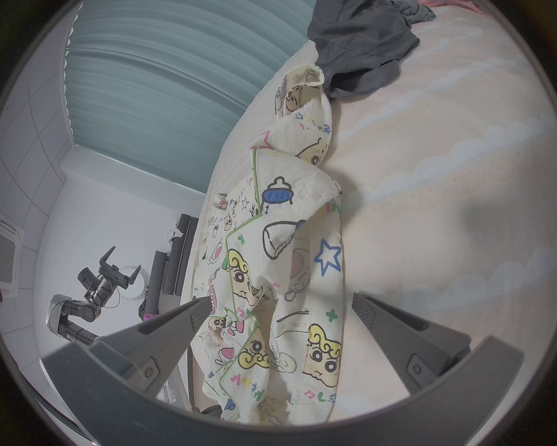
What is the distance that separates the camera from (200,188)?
229.5cm

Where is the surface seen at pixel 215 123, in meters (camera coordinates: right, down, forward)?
(-0.639, -1.021, 1.293)

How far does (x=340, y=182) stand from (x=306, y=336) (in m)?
0.132

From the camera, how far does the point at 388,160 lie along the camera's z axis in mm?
93

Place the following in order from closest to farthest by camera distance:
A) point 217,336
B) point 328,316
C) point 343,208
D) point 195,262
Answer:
point 328,316 → point 343,208 → point 217,336 → point 195,262

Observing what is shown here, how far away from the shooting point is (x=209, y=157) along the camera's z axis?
5.676ft

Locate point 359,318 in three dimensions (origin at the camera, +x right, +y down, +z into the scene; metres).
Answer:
(0.053, 0.062, 0.080)

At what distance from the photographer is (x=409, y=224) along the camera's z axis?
7.4 centimetres

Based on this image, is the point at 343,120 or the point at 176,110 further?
the point at 176,110

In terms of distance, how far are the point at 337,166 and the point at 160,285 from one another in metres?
2.338

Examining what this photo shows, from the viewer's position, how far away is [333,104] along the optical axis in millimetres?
162

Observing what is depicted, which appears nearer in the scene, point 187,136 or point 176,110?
point 176,110

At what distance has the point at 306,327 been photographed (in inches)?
3.99

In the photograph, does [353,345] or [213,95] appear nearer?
[353,345]

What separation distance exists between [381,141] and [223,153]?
1.085 metres

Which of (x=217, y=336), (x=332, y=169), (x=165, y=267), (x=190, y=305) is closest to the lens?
(x=190, y=305)

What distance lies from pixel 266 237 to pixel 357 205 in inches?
2.89

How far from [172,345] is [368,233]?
0.429 feet

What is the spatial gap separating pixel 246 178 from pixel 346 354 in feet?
1.129

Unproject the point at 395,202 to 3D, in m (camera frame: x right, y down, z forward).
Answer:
(0.078, -0.014, 0.084)

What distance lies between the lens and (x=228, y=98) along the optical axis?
3.508ft

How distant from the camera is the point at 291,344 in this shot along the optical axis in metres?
0.099

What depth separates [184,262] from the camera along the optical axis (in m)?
1.907
